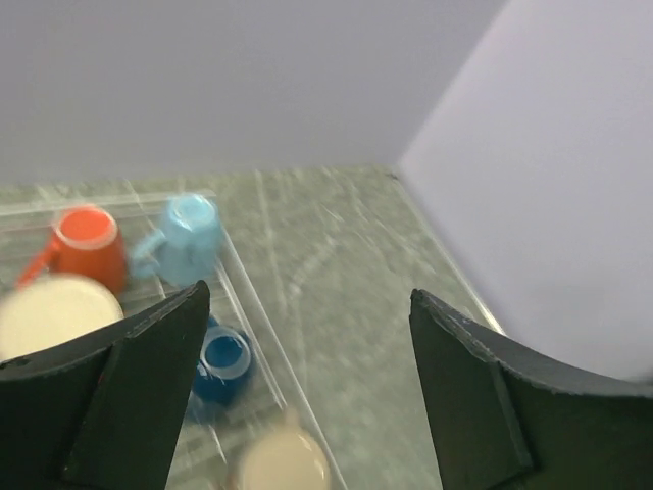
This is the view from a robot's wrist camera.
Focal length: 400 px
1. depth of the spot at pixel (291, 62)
about 62.8 centimetres
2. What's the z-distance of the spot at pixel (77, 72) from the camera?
about 49.5 centimetres
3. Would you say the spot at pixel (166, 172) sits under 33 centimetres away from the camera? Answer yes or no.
no
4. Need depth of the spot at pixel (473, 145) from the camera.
about 83.2 centimetres
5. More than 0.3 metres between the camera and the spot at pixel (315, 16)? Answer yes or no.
yes
